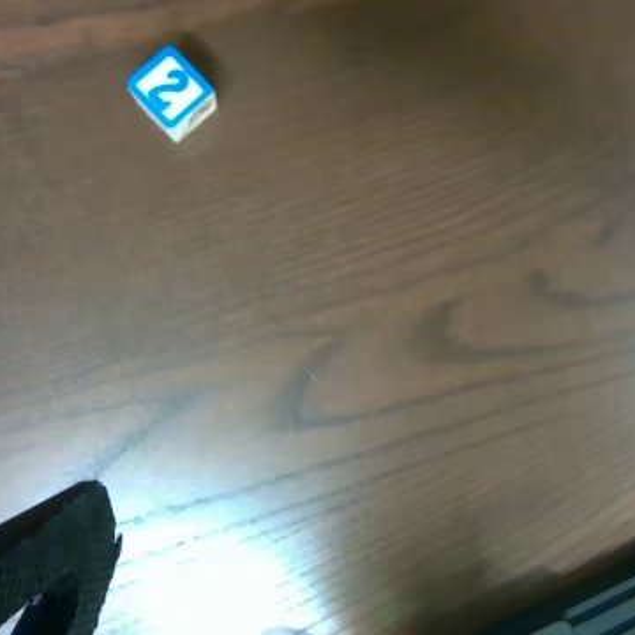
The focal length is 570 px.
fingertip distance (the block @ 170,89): 25 centimeters
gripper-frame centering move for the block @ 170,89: 10 centimeters to the left / 6 centimeters up
